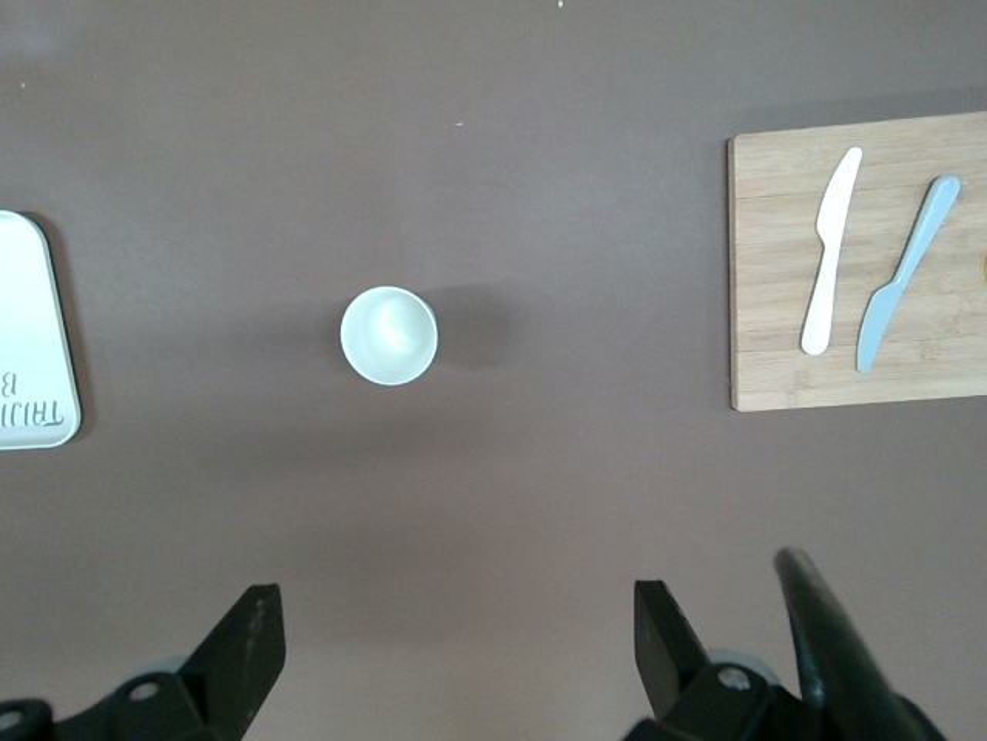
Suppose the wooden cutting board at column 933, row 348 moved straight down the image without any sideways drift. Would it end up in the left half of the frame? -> no
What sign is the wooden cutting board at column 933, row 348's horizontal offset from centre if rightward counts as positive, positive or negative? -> positive
